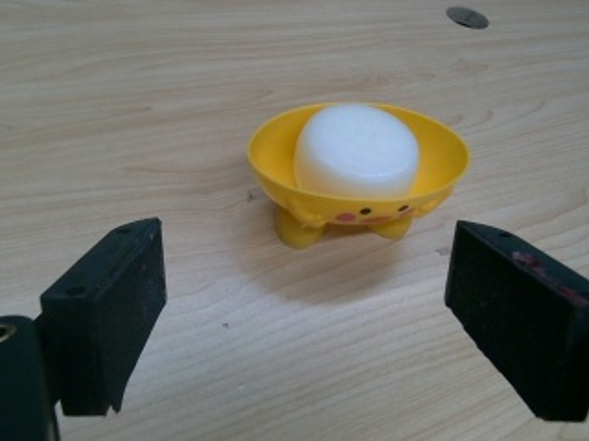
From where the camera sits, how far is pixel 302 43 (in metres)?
0.379

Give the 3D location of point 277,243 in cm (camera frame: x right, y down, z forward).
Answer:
(-1.1, 1.4, 24.1)

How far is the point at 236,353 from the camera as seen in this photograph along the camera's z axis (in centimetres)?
19.8

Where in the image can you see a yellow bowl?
(273,164)

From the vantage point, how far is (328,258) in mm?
241

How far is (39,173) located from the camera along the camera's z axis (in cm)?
23.9

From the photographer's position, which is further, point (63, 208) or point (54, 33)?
point (54, 33)

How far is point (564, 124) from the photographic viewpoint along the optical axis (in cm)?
37.0

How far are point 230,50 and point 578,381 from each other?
1.152 ft

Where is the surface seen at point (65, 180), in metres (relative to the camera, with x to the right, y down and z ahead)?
(-0.143, -0.025, 0.239)

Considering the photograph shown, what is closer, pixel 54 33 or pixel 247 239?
pixel 247 239

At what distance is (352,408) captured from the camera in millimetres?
193

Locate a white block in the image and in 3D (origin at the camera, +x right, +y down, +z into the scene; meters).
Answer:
(356, 149), at (0.031, -0.036, 0.207)

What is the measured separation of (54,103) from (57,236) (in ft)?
0.389

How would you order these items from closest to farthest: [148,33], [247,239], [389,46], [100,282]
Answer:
1. [100,282]
2. [247,239]
3. [148,33]
4. [389,46]

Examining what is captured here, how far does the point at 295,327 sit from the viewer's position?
21.2 centimetres

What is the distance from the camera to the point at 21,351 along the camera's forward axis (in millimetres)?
56

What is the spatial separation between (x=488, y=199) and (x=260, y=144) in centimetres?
17.8

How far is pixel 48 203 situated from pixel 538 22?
0.555m
